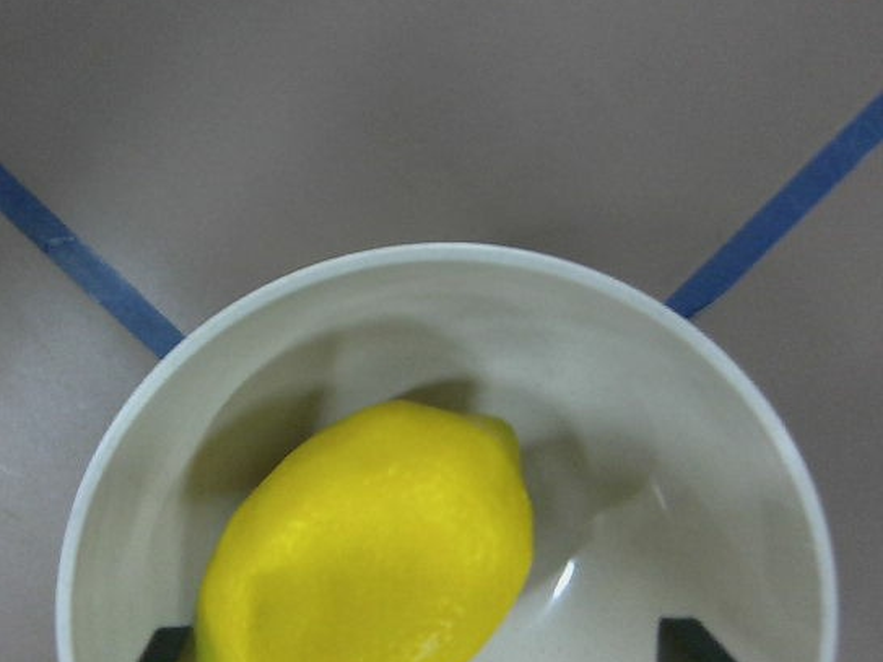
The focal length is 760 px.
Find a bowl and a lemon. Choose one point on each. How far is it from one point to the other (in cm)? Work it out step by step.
Bowl: at (623, 392), depth: about 18.1 cm
Lemon: at (366, 570), depth: about 16.4 cm
Gap in the image plane: about 7.2 cm
Depth gap = 18.1 - 16.4 = 1.7 cm
Distance = sqrt(gap in the image plane^2 + depth gap^2) = sqrt(7.2^2 + 1.7^2) = 7.4 cm
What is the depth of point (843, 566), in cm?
22.1
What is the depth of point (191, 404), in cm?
16.8
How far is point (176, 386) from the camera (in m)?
0.16
